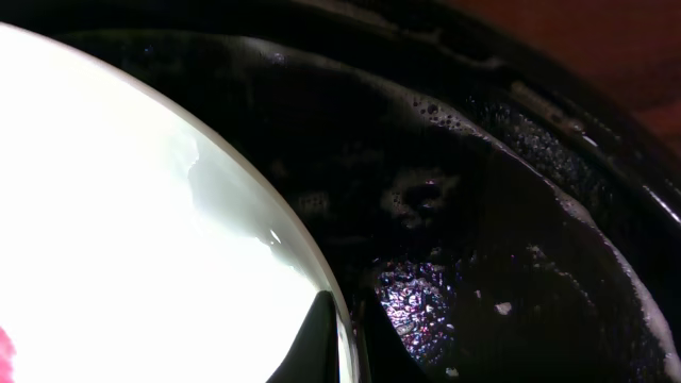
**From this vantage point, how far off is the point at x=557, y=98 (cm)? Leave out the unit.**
7.8

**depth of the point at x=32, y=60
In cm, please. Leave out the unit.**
8.7

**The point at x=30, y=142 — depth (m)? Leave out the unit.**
0.097

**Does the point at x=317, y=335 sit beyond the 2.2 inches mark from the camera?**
Yes

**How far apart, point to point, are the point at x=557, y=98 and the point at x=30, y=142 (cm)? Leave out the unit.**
13.8

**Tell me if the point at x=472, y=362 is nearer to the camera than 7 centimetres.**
No

